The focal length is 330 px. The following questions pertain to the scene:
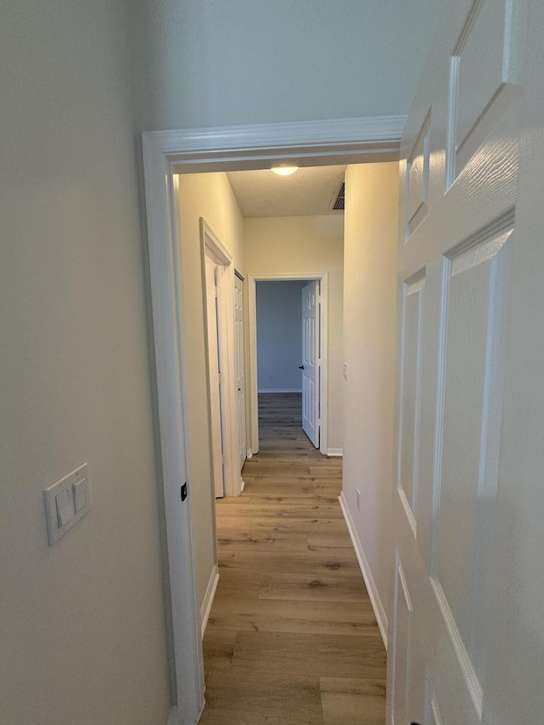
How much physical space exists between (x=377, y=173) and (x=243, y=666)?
2.47 meters

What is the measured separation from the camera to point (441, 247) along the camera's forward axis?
60 centimetres

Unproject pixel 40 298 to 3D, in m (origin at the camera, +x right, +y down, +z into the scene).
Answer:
(-0.45, -0.12, 0.63)

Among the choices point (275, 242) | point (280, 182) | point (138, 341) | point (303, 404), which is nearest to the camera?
point (138, 341)

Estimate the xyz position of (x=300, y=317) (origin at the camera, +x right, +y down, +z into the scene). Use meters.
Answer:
(0.61, -0.99, 7.24)

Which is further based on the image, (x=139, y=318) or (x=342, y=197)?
(x=342, y=197)

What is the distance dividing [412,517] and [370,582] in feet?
4.58

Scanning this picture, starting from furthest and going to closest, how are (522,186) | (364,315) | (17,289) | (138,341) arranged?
1. (364,315)
2. (138,341)
3. (17,289)
4. (522,186)

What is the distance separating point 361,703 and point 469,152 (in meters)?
1.91

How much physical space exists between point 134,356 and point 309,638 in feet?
5.33

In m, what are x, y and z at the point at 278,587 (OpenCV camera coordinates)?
(0.04, 1.33, 1.94)

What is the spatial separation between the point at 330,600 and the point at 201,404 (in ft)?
4.30

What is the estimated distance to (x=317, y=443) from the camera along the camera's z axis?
13.5 ft

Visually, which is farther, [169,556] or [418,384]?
[169,556]

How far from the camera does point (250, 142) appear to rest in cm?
101

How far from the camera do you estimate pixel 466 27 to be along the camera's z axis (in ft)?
1.58

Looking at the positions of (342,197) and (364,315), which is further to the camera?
(342,197)

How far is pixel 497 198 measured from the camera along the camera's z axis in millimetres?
394

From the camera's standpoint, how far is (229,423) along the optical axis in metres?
2.98

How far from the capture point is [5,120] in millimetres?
556

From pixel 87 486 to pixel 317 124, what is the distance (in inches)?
45.9

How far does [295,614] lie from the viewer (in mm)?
1756

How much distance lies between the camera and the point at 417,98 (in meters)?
0.77
